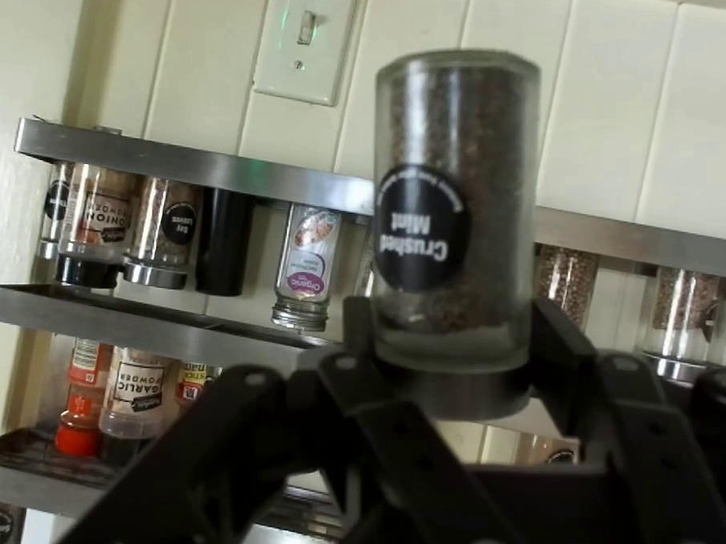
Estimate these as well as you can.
Query: How far back from the lens is the point at (x=703, y=216)? In centimeters, please.
Result: 48.9
Query: How far is the point at (x=632, y=109) from where the picture was taken? In centimeters, please.
Result: 49.3
Query: What is the distance between the camera and the point at (x=617, y=394)? In centimeters, please.
Result: 11.3
Query: Report the depth value at the point at (x=592, y=427). In centimeters, please.
Result: 12.7
Query: At what distance from the camera does the point at (x=624, y=325) appear? In centimeters, please.
Result: 48.2
Query: Would the point at (x=127, y=243) be farther from the viewpoint than the point at (x=346, y=484)? True or false?
Result: true
Query: Between the point at (x=703, y=216) and the point at (x=617, y=394), how far is it? In centimeters, please.
Result: 44.3
